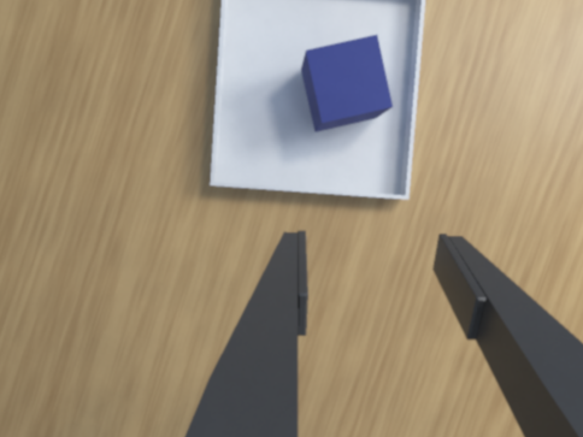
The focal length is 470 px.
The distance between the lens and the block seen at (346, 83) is 234 millimeters.
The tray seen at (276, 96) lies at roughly 269 millimeters from the camera.
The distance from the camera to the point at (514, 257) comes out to 284 millimeters.
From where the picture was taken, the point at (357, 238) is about 279 millimeters away.
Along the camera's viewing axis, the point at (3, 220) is 269 millimeters out.
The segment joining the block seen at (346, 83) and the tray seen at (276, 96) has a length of 51 millimeters.
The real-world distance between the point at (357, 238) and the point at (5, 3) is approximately 242 millimeters.
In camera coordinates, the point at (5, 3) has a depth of 262 millimeters.
